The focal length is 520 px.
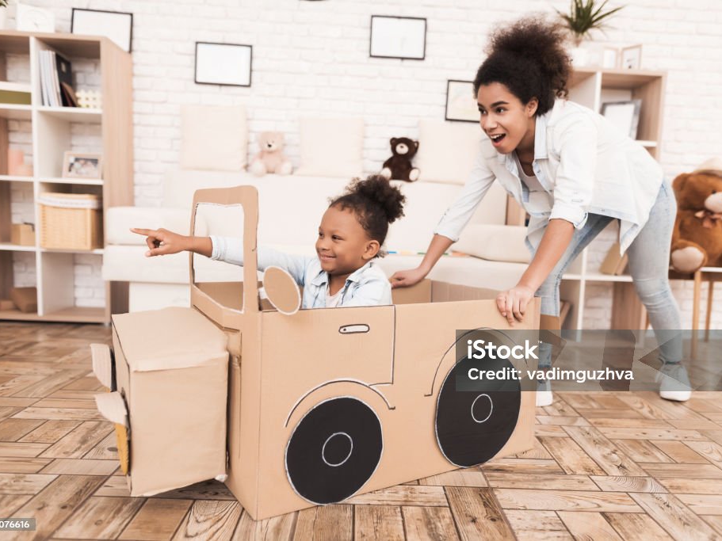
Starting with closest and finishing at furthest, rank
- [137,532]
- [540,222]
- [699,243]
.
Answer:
[137,532] → [540,222] → [699,243]

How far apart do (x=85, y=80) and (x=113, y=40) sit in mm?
252

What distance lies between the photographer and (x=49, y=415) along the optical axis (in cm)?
133

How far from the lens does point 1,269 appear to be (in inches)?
107

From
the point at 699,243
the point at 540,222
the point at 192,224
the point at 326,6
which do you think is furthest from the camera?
the point at 326,6

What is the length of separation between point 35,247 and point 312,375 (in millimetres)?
2195

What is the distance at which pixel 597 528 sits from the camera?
0.87 metres

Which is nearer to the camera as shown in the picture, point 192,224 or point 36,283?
point 192,224

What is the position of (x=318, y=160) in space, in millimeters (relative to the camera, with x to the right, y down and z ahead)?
(-219, -566, 2684)

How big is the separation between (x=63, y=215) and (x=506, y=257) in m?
2.00

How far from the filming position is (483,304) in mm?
1024

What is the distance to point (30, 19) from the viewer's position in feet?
8.20

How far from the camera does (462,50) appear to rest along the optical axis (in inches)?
108

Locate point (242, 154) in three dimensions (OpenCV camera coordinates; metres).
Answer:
(-0.61, -0.60, 2.71)

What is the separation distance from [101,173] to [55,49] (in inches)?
25.2

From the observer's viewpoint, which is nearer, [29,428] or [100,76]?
[29,428]

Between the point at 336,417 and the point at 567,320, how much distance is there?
2.07 m

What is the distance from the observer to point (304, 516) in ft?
2.87

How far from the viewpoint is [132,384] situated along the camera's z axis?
0.80 m

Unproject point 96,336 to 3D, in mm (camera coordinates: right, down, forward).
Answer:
(-1152, 287, 2305)

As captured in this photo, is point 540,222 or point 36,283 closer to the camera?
point 540,222

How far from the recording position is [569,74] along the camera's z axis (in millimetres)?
1251

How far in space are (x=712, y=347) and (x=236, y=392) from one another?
7.96 ft
